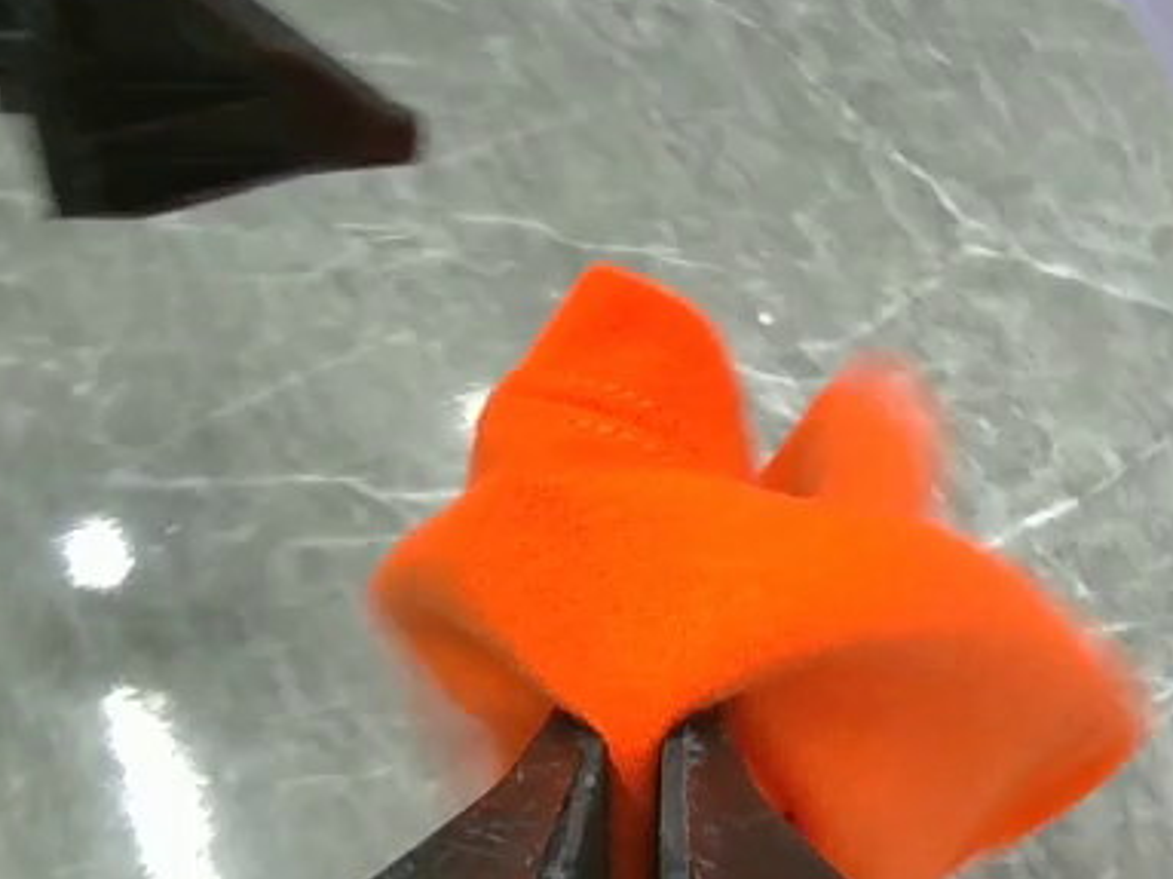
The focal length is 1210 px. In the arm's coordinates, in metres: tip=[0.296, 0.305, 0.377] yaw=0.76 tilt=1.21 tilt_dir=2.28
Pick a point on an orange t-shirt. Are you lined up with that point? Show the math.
Orange t-shirt: at (724, 598)
Where the gripper would land, going straight down: (642, 709)
Gap right in the image ≈ 0.009 m
Gap up in the image ≈ 0.011 m
Image right, in the arm's axes = (cos(yaw), sin(yaw)) = (cos(0.76), sin(0.76)) = (0.725, 0.689)
Image up, in the arm's axes = (-sin(yaw), cos(yaw)) = (-0.689, 0.725)
Move = gap right × image right + gap up × image up = 0.009 × (0.725, 0.689) + 0.011 × (-0.689, 0.725) = (-0.001, 0.014) m
Target = tip + move = (0.296, 0.305) + (-0.001, 0.014) = (0.295, 0.319) m
Length of the move = √((-0.001)² + 0.014²) = 0.014 m
Lined up (within 0.02 m)? 0.014 < 0.02, so yes
